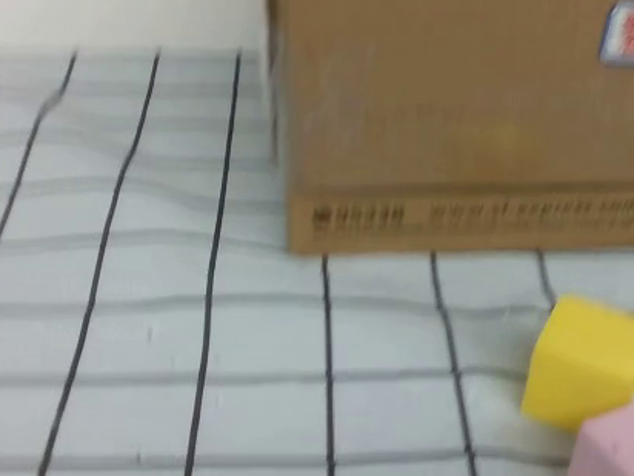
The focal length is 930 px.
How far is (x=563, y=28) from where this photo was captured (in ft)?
1.135

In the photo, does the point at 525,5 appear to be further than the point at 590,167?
No

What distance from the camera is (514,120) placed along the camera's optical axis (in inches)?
14.55

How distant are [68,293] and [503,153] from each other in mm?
188

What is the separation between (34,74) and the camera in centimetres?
55.4

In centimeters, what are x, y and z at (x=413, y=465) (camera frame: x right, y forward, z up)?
(3.3, 31.7, -7.8)

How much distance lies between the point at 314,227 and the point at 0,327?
0.132 m

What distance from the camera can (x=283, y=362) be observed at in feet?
1.175

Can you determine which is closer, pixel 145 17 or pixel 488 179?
pixel 488 179

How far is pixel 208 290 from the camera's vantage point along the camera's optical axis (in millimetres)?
391

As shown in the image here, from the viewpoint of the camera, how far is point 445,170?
38.3 centimetres

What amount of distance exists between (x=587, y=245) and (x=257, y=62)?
0.812ft

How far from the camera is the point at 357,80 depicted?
13.97 inches

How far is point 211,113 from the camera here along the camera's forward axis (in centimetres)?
52.3

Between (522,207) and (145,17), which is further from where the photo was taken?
(145,17)

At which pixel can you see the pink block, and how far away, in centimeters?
[627, 467], 27.5 centimeters

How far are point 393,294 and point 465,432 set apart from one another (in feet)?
0.258

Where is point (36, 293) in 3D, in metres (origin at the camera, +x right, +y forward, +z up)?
(-0.115, 0.391, -0.023)
